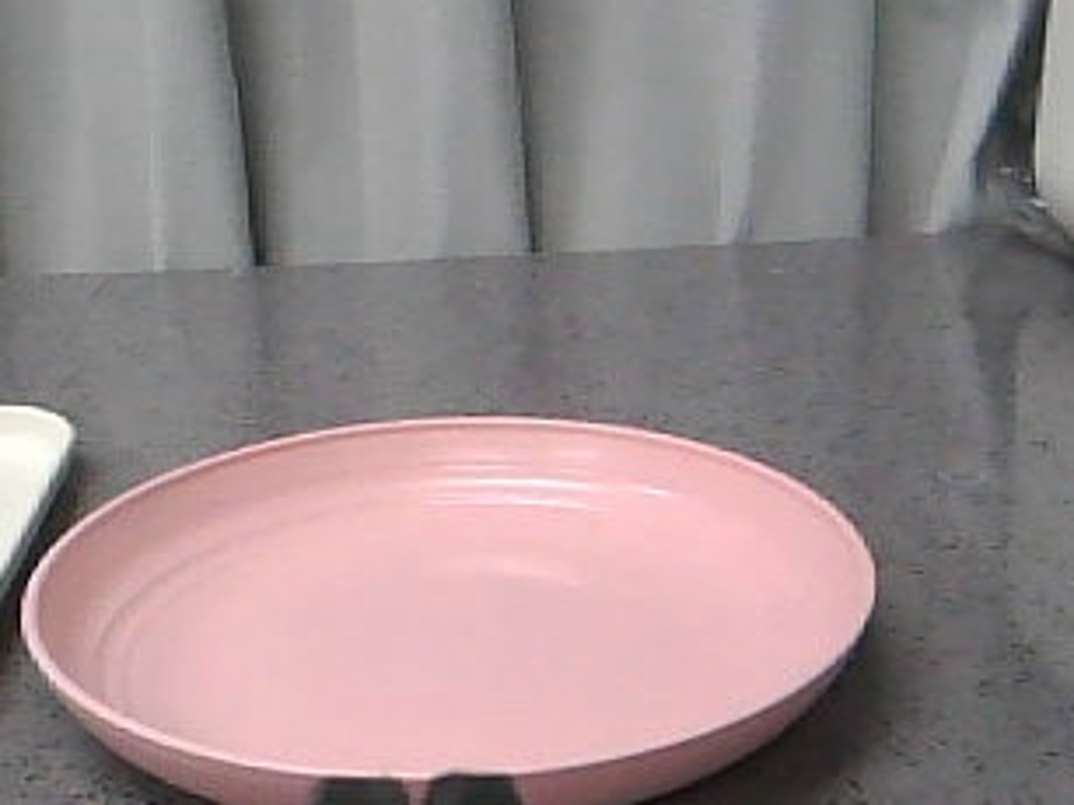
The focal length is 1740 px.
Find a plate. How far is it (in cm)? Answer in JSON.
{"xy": [571, 610], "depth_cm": 43.4}
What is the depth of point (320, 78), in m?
0.80
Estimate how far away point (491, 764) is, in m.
0.37
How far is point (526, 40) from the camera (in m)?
0.79
